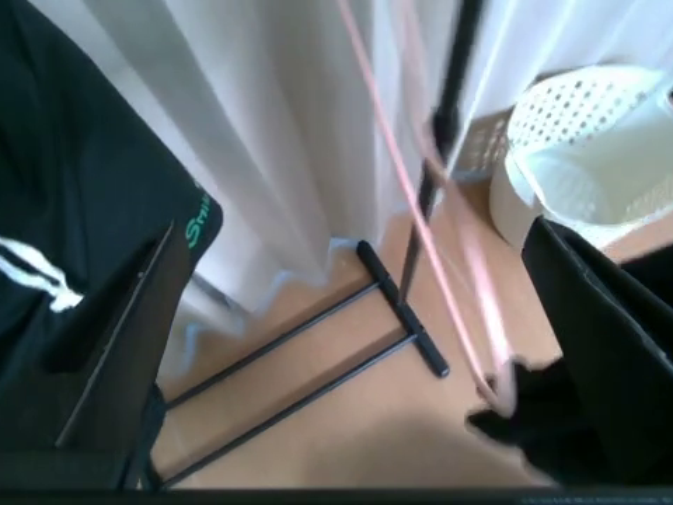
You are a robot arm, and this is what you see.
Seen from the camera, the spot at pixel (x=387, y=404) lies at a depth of 112 centimeters.
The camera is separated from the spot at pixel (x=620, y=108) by 109 centimeters.
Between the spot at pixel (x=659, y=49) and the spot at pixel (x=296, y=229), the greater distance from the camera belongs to the spot at pixel (x=659, y=49).
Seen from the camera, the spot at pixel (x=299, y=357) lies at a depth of 118 centimeters.
